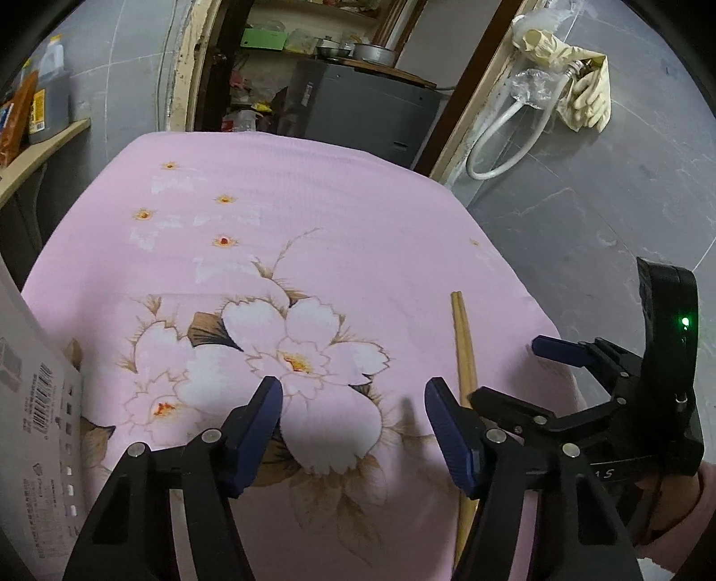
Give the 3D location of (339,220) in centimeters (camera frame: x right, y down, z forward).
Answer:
(-1.2, -7.6, 22.0)

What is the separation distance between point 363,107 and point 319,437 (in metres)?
1.015

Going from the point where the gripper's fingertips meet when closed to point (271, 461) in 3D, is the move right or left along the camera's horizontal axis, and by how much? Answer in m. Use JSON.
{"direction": "left", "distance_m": 0.036}

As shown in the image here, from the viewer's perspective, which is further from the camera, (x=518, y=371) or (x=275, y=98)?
(x=275, y=98)

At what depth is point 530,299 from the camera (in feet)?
0.889

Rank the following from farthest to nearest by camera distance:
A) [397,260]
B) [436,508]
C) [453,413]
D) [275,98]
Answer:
[275,98] → [397,260] → [436,508] → [453,413]

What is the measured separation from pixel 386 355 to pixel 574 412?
19.8cm

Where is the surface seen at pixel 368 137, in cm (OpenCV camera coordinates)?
(5.4, -65.0, 88.2)

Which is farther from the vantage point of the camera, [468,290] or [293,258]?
[468,290]

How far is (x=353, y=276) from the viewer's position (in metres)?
0.189

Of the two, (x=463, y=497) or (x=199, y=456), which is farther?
(x=463, y=497)

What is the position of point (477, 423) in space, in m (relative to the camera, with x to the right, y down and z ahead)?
(0.042, 0.038, 0.082)

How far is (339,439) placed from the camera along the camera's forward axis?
0.121 m

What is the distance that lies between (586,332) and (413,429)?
0.589 m

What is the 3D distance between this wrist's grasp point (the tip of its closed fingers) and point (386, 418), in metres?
0.028

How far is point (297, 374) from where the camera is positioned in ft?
0.442

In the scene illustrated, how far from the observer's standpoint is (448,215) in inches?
12.53

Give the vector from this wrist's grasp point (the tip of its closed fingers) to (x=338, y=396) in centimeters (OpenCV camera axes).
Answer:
(-0.7, 0.8, 0.4)

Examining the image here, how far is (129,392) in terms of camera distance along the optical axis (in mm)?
95

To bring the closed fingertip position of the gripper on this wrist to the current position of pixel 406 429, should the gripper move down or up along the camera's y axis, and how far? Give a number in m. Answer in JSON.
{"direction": "down", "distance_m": 0.028}

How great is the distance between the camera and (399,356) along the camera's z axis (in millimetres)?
162

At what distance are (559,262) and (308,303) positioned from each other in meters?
0.641

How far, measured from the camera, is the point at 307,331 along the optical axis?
151mm

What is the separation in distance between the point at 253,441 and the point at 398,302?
0.138 meters

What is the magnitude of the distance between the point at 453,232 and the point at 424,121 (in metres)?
0.909

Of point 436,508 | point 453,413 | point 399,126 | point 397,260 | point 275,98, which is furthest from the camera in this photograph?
point 275,98

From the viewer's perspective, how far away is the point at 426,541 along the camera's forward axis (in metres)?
0.098
